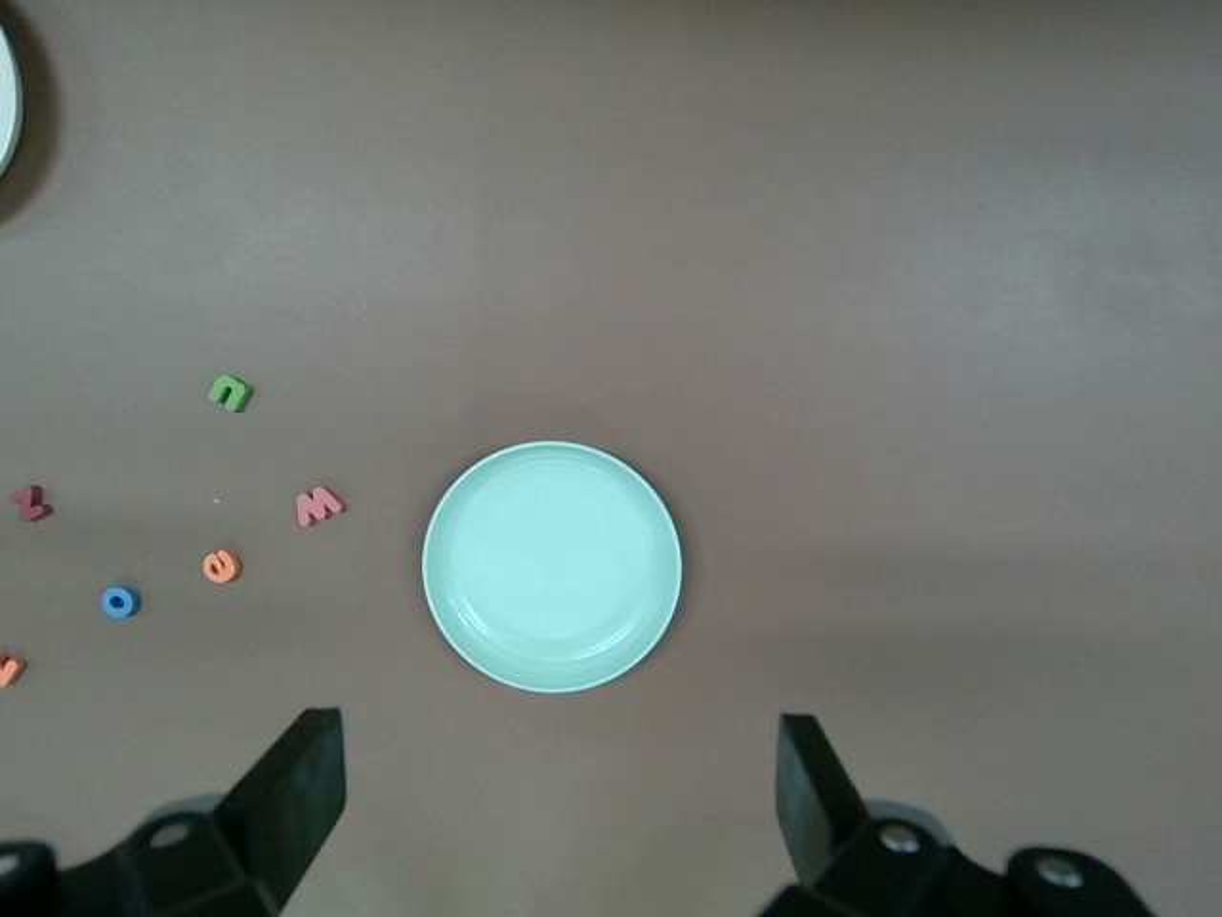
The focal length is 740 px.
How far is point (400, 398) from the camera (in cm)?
57.3
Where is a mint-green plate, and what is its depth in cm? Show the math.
Position in the image: (554, 564)
Endpoints: (422, 567), (680, 567)
Apparent span = 680 - 422 = 258 px
Real span: about 19.8 cm
Depth = focal length * real span / apparent span = 740 * 19.8 / 258 = 56.8 cm
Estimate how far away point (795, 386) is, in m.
0.570
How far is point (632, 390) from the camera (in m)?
0.571
